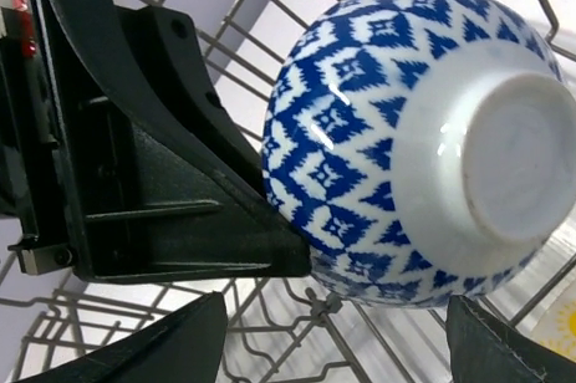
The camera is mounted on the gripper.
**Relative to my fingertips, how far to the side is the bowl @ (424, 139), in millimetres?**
It comes to 24 millimetres right.

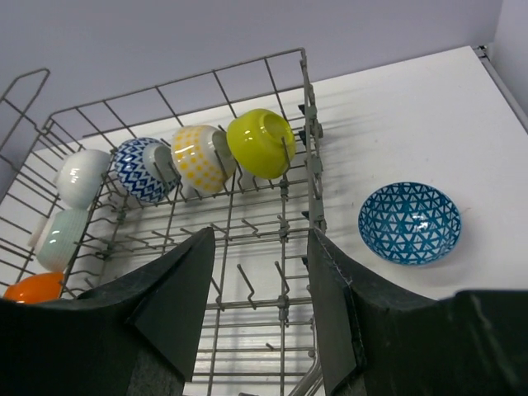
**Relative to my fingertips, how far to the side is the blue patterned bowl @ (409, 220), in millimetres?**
It comes to 195 millimetres right.

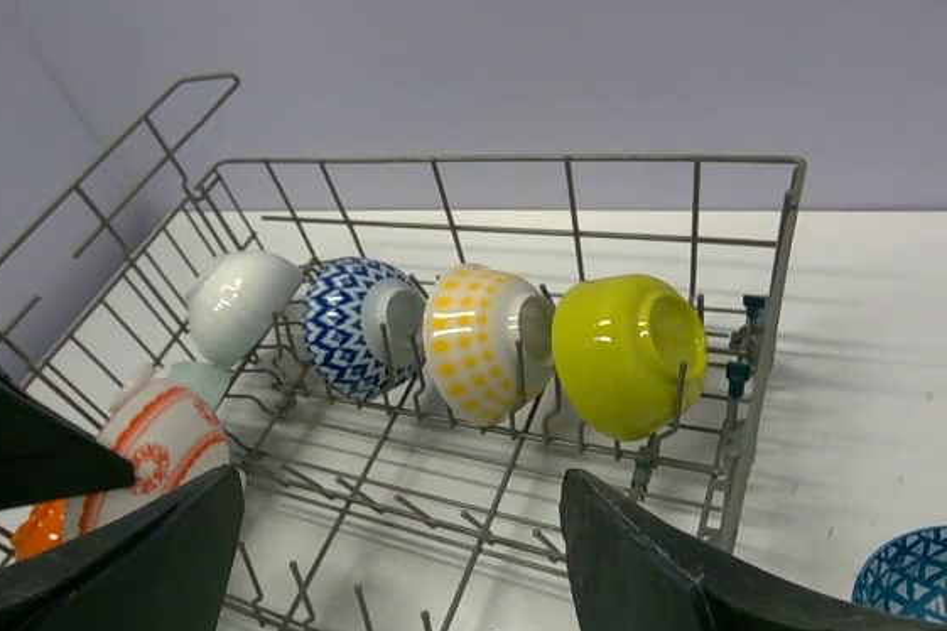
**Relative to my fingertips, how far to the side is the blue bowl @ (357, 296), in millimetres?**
It comes to 44 millimetres left.

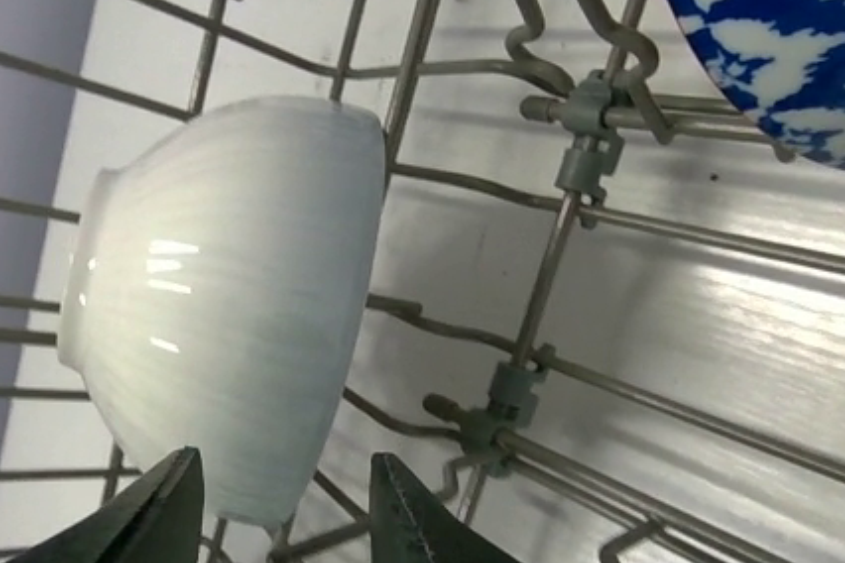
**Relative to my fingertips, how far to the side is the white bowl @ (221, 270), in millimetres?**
It comes to 14 millimetres left.

